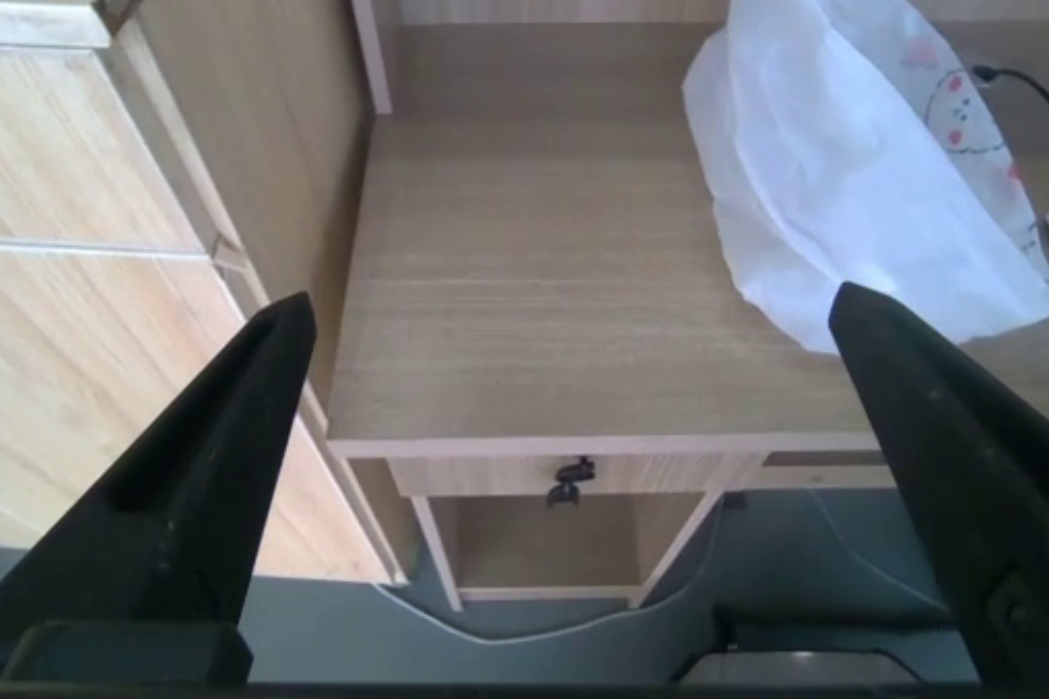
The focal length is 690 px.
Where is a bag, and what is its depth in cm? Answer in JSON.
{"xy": [866, 186], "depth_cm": 41.1}
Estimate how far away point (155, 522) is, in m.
0.080
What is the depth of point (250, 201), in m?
0.397
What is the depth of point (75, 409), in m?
0.552
